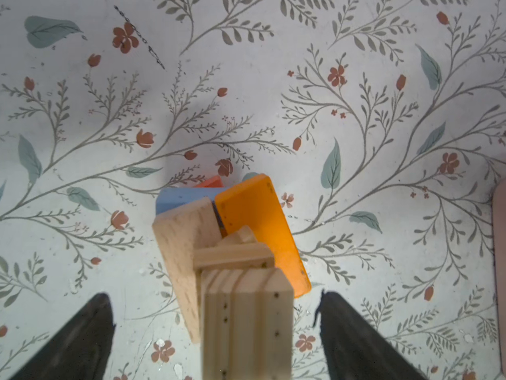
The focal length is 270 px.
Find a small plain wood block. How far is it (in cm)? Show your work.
Position in the image: (246, 296)
Opposite edges: (202, 328), (292, 327)
Apparent size = sqrt((292 - 202)^2 + (328 - 327)^2) = 90 px
True size: about 2.8 cm
Depth = focal length * true size / apparent size = 270 * 2.8 / 90 = 8.4 cm
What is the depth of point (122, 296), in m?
0.19
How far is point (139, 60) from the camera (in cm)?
17.4
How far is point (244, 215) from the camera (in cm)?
12.8
